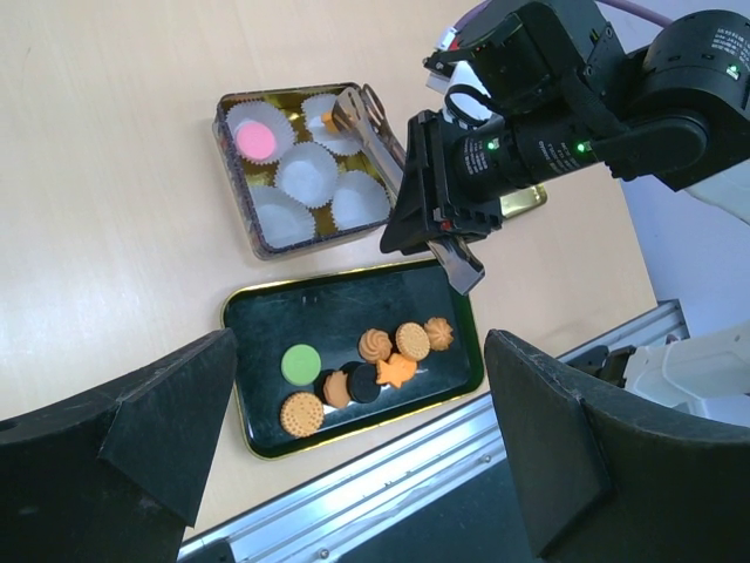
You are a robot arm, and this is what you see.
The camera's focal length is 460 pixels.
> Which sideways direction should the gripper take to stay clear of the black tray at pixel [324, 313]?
right
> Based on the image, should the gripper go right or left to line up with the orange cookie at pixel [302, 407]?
left
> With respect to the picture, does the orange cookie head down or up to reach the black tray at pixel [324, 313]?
up
